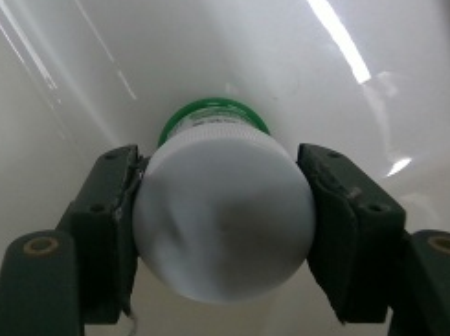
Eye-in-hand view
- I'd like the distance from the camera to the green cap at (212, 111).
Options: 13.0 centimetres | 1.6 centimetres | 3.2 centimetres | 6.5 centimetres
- 13.0 centimetres
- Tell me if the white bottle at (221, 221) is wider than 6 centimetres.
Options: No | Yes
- No
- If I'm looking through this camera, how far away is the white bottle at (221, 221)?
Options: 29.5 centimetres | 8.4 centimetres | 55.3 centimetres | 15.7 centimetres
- 8.4 centimetres
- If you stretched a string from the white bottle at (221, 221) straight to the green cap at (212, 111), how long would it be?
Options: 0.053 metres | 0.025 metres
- 0.053 metres
